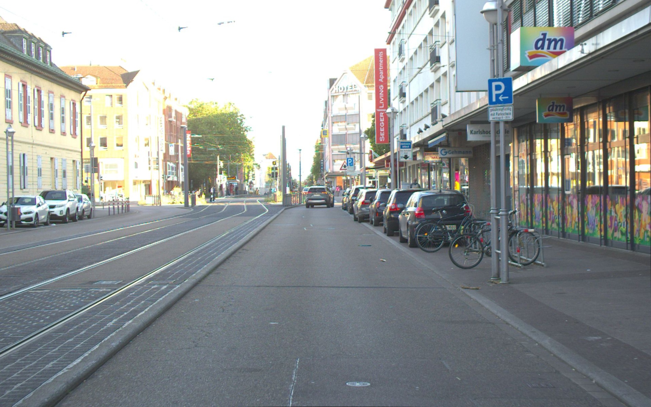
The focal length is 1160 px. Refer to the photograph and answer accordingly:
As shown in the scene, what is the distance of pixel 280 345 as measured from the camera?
11556mm

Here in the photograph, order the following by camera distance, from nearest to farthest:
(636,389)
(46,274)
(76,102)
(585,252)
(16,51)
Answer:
(636,389)
(46,274)
(585,252)
(16,51)
(76,102)

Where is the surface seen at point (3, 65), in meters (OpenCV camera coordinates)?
(-16.84, -6.98, 61.13)

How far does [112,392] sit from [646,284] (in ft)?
34.5

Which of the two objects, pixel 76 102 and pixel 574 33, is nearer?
pixel 574 33

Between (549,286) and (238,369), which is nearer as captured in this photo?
(238,369)

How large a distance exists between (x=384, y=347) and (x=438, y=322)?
234cm

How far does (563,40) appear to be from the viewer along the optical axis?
2548 cm

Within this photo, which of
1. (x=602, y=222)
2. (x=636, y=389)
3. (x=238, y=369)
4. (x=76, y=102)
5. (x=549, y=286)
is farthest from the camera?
(x=76, y=102)

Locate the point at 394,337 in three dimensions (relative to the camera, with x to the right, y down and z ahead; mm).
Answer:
(749, 1450, 12231)

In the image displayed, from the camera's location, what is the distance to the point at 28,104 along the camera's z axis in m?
66.2

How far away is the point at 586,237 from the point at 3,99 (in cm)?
4108

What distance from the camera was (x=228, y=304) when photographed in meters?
15.5

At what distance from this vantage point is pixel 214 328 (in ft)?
42.3

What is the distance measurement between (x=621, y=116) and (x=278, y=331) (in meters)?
14.6

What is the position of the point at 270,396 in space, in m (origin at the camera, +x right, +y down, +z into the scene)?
(-0.39, 1.46, 8.69)

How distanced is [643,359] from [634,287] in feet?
22.3

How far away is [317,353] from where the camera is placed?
11.1m

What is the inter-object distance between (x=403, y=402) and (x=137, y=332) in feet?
13.4

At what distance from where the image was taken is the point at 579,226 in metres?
28.8

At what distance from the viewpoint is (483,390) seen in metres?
9.10

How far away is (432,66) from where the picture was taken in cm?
6856

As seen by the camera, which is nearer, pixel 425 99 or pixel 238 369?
pixel 238 369
